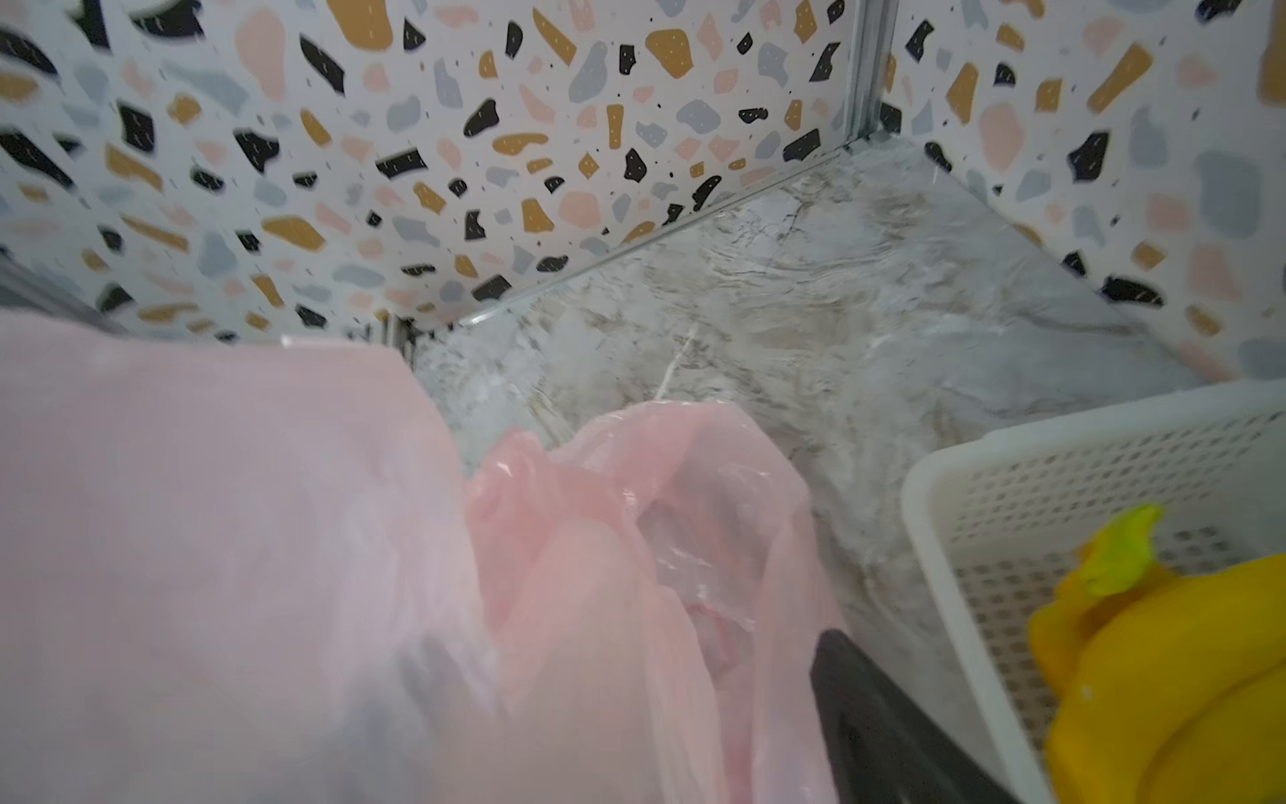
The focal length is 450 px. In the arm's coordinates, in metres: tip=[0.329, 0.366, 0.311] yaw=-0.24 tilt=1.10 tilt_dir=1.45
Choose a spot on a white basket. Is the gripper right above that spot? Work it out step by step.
White basket: at (1007, 500)
Spot straight below the gripper: (728, 719)
Gap right in the image ~ 0.197 m
Gap up in the image ~ 0.109 m
Image right, in the arm's axes = (cos(yaw), sin(yaw)) = (cos(-0.24), sin(-0.24)) = (0.971, -0.238)
Image up, in the arm's axes = (-sin(yaw), cos(yaw)) = (0.238, 0.971)
Move = gap right * image right + gap up * image up = 0.197 * (0.971, -0.238) + 0.109 * (0.238, 0.971) = (0.217, 0.059) m
Target = tip + move = (0.329, 0.366) + (0.217, 0.059) = (0.546, 0.425) m
Length of the move = sqrt(0.217**2 + 0.059**2) = 0.225 m
Lined up (within 0.02 m)? 0.225 >= 0.02, so no
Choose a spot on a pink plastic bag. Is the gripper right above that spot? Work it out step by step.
Pink plastic bag: at (422, 668)
Spot straight below the gripper: (728, 719)
Gap right in the image ~ -0.036 m
Gap up in the image ~ -0.004 m
Image right, in the arm's axes = (cos(yaw), sin(yaw)) = (cos(-0.24), sin(-0.24)) = (0.971, -0.238)
Image up, in the arm's axes = (-sin(yaw), cos(yaw)) = (0.238, 0.971)
Move = gap right * image right + gap up * image up = -0.036 * (0.971, -0.238) + (-0.004) * (0.238, 0.971) = (-0.036, 0.005) m
Target = tip + move = (0.329, 0.366) + (-0.036, 0.005) = (0.293, 0.371) m
Length of the move = sqrt((-0.036)**2 + 0.005**2) = 0.036 m
Lined up (within 0.02 m)? 0.036 >= 0.02, so no
